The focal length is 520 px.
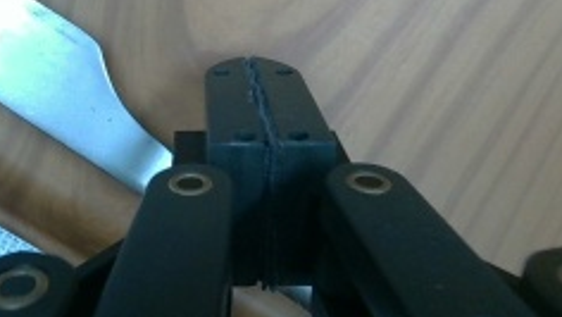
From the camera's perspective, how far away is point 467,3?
119 mm

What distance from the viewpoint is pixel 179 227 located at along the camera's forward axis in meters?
0.065

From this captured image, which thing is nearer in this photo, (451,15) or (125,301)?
(125,301)

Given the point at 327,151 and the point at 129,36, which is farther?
the point at 129,36

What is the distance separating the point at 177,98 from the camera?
0.351 ft

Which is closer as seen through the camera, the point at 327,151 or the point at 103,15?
the point at 327,151

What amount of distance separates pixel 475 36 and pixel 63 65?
0.295 ft

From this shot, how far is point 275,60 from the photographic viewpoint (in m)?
0.111

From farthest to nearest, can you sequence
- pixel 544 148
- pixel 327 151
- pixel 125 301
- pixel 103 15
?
1. pixel 544 148
2. pixel 103 15
3. pixel 327 151
4. pixel 125 301

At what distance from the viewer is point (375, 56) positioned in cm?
11.6

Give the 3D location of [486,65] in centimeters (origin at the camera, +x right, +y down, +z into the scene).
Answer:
(4.6, -2.1, 12.1)

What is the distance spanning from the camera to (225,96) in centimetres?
8.9

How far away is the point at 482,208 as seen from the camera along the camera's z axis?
4.94 inches

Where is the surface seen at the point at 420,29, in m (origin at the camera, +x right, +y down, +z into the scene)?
(0.030, -0.028, 0.117)

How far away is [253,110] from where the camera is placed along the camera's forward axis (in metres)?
0.086

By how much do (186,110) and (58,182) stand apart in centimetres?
3.1

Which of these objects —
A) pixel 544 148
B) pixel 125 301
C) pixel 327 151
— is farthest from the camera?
pixel 544 148

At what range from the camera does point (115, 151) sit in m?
0.105

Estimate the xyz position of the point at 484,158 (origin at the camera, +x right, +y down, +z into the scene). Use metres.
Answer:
(0.045, 0.000, 0.124)

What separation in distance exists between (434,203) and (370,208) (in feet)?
0.184

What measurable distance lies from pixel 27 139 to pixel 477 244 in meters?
0.103

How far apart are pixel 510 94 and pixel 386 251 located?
7.6cm
